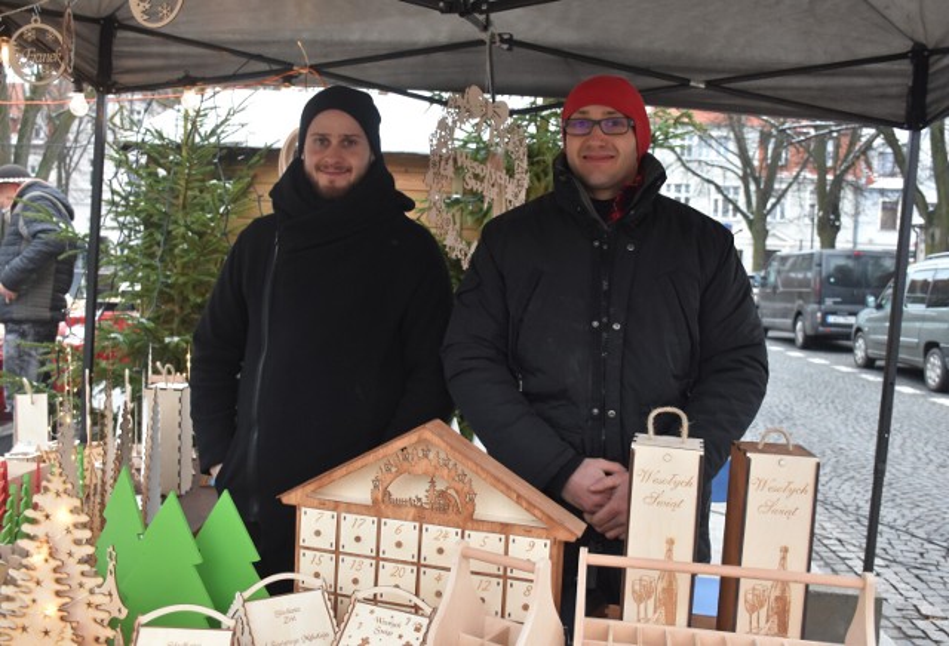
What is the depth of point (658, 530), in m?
1.119
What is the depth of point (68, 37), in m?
2.406
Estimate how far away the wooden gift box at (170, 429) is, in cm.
231.1
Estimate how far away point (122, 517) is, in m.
1.228
